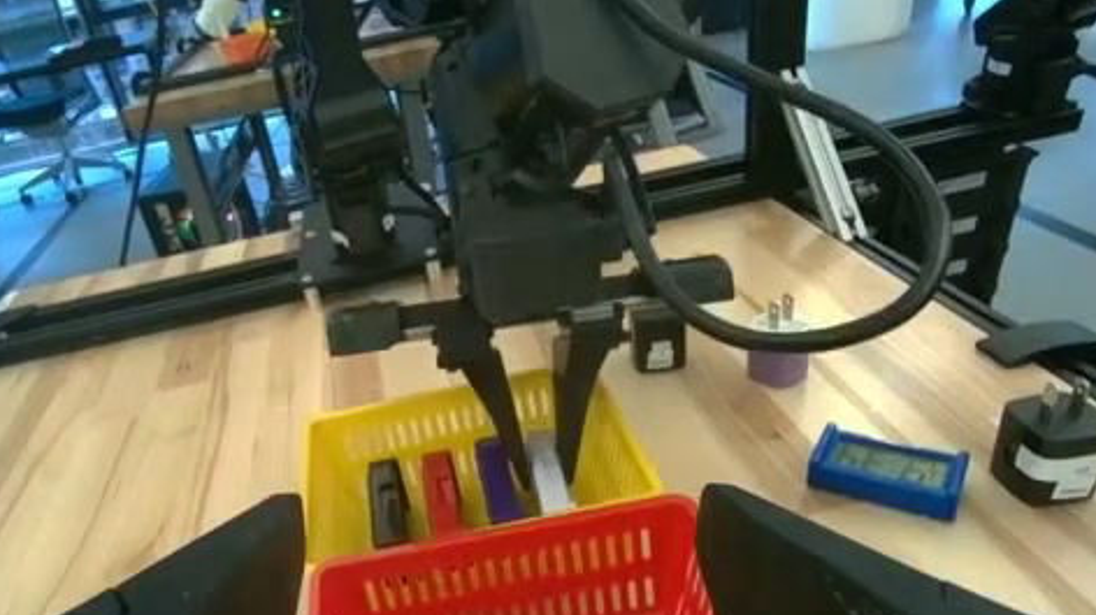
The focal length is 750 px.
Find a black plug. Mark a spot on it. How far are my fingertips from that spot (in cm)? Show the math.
Where the fingertips would meet: pixel (511, 516), depth ≈ 11.0 cm
Black plug: pixel (1057, 435), depth ≈ 31.5 cm
Ahead = object depth − fingertip depth = 31.5 − 11.0 = 20.5 cm
Right of the fingertips ≈ 25.2 cm
Down from the fingertips ≈ 0.2 cm
Distance = √(ahead² + right² + down²) = √(20.5² + 25.2² + 0.2²) = 32.5 cm
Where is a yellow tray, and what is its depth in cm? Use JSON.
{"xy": [414, 425], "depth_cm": 39.8}
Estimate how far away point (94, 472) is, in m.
0.49
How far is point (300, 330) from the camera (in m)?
0.61
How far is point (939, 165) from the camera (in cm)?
66.1
